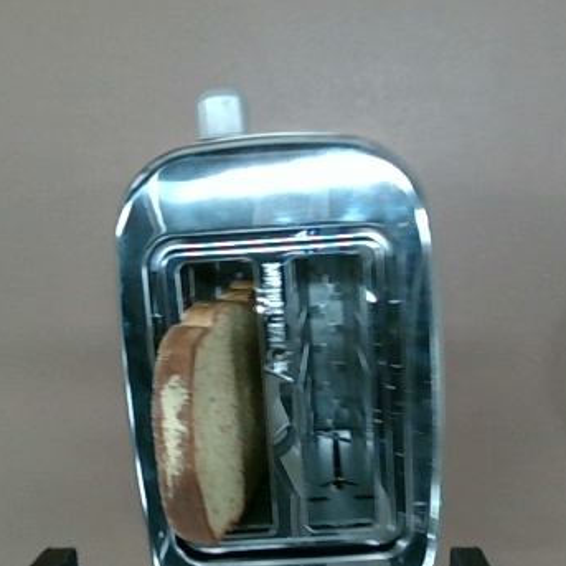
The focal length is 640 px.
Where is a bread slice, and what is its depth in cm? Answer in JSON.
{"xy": [210, 441], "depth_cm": 28.2}
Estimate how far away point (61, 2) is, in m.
0.451
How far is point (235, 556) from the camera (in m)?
0.321
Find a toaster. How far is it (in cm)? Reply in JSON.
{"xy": [317, 218], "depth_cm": 29.3}
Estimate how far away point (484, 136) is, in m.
0.463
